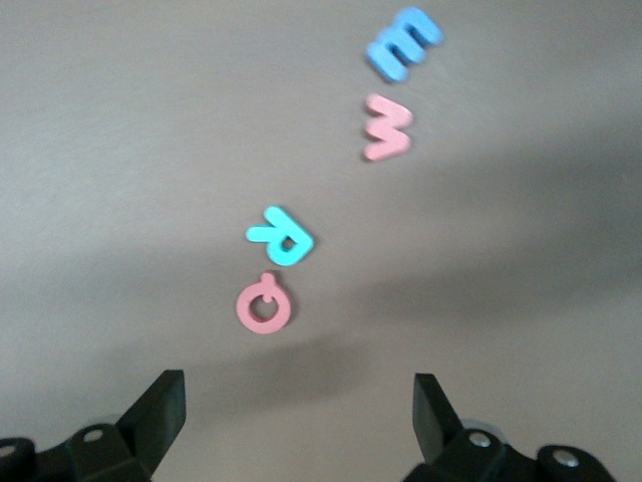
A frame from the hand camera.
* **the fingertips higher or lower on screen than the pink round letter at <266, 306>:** lower
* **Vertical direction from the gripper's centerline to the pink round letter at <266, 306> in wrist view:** up
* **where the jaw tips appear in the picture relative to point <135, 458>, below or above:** above
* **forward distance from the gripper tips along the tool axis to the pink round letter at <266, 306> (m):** 0.08
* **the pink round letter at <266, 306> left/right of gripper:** left
